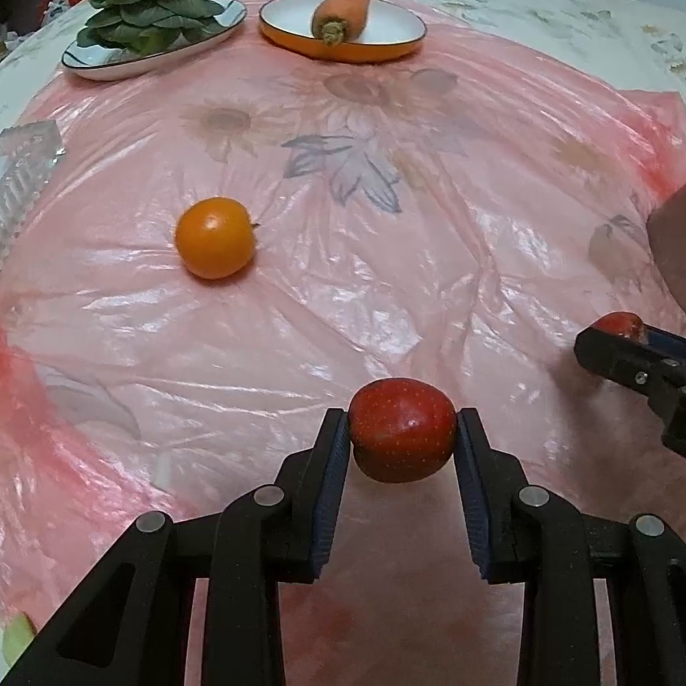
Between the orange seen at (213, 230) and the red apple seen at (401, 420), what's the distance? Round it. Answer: Approximately 5 in
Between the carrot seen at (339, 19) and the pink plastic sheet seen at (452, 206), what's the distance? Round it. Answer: Approximately 8 in
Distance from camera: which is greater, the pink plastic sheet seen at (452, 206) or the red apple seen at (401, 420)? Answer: The pink plastic sheet
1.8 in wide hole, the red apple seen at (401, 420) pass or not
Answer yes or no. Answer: Yes
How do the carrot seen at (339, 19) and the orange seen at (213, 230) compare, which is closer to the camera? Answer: The orange
